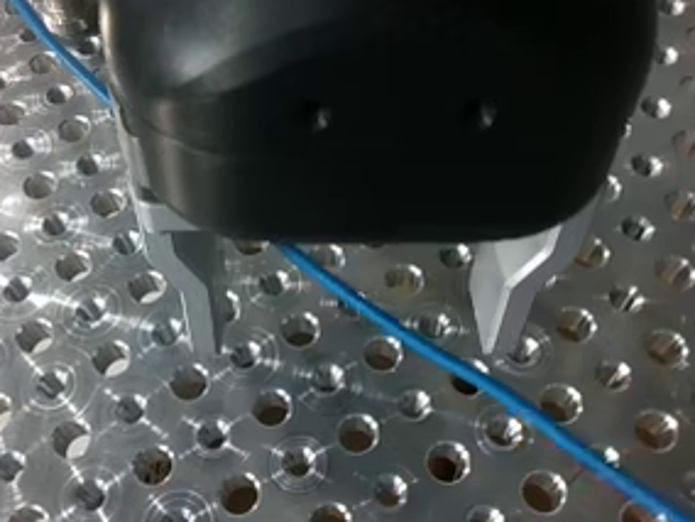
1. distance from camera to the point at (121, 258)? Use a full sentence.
The camera's distance to the point at (121, 258) comes out to 18.4 cm.
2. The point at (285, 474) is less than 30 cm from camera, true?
Yes
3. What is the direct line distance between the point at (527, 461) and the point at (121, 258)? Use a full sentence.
Between the point at (527, 461) and the point at (121, 258), the distance is 10.7 cm.
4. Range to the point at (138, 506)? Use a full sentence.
The depth of the point at (138, 506) is 15.3 cm.
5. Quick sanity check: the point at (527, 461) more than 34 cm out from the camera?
No
